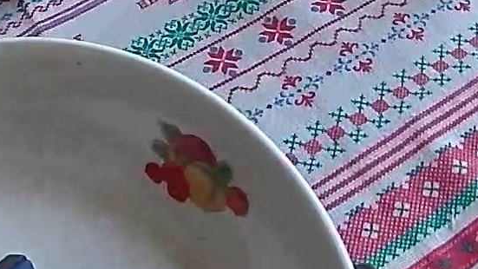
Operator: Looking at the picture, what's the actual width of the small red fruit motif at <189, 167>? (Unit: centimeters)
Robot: About 1.3 cm
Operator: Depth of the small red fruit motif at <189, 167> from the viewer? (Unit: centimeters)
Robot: About 14.3 cm
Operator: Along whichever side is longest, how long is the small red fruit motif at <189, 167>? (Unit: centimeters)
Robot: About 2.3 cm
